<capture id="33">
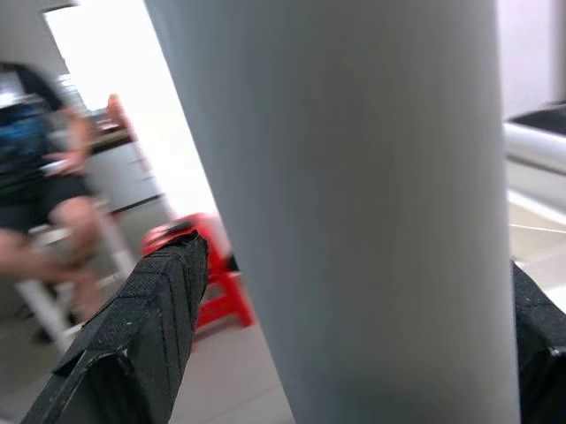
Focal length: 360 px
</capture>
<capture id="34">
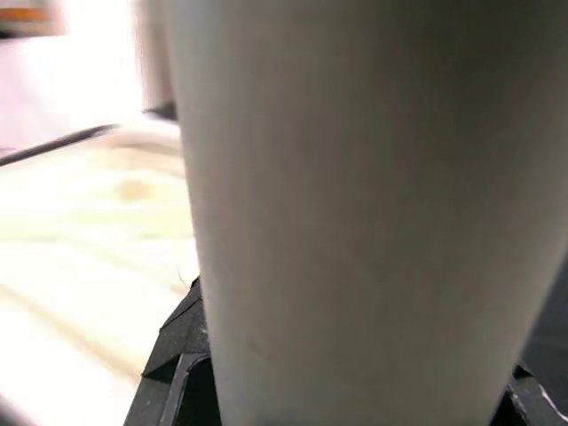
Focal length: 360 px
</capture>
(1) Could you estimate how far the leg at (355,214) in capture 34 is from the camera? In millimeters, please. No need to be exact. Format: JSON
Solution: {"value_mm": 46}
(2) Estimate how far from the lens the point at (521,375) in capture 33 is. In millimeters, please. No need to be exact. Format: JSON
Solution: {"value_mm": 62}
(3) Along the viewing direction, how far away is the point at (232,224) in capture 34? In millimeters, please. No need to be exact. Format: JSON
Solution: {"value_mm": 52}
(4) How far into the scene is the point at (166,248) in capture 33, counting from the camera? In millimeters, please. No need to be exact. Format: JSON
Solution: {"value_mm": 88}
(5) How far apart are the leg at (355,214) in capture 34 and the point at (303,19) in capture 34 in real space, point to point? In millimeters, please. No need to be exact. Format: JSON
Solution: {"value_mm": 23}
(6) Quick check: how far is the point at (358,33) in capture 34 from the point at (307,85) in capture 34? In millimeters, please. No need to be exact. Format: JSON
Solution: {"value_mm": 8}
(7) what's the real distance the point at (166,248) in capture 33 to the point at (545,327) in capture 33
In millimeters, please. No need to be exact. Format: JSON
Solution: {"value_mm": 78}
